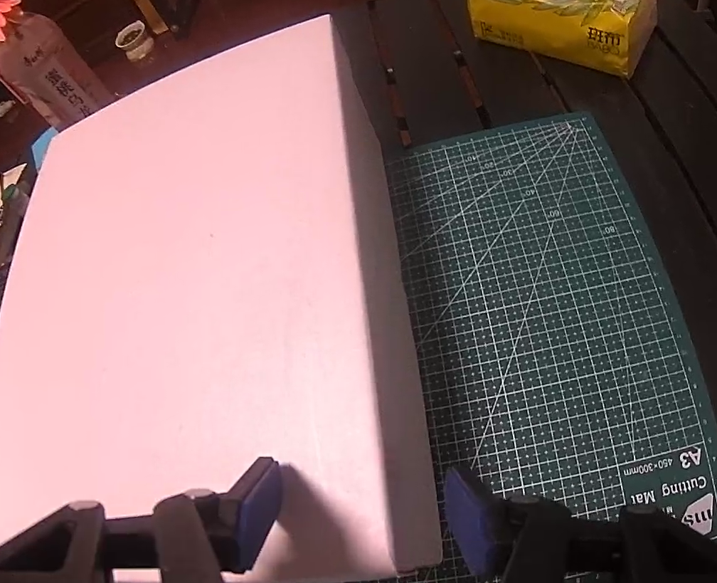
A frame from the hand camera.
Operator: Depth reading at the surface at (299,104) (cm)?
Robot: about 24.8 cm
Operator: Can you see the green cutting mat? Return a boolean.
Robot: true
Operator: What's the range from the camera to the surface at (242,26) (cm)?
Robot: about 153.3 cm
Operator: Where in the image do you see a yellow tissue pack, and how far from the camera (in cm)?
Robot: (565,15), 33.1 cm
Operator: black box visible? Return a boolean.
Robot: false
